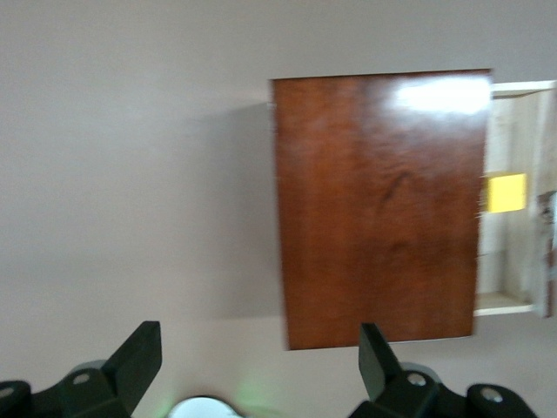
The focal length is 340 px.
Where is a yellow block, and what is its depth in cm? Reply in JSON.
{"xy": [506, 187], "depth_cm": 45.0}
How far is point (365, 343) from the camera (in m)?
0.137
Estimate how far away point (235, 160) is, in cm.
60.5
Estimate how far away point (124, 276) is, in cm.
64.4
